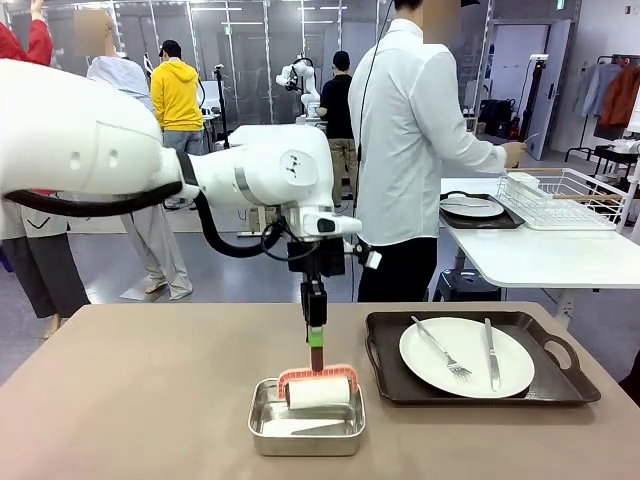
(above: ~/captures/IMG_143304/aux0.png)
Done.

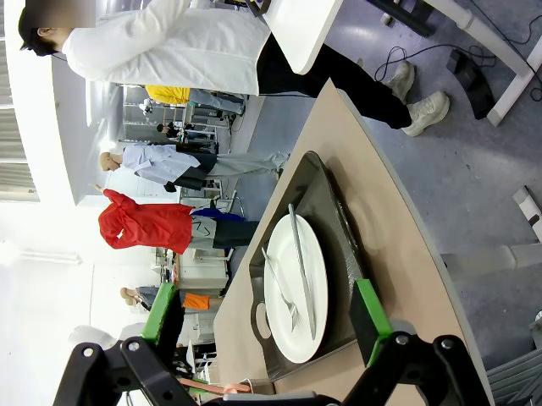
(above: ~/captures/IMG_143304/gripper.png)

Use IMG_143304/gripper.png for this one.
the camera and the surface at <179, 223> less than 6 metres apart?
Yes.
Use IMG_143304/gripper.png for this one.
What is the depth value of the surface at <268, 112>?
~3.26 metres.
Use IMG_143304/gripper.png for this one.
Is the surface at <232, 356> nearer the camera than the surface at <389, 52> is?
Yes.
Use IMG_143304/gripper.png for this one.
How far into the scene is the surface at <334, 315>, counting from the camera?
~0.42 metres.
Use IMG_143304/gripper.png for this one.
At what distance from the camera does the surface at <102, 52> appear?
~0.70 metres.
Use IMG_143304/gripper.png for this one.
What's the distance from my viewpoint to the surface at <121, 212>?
~2.59 metres.
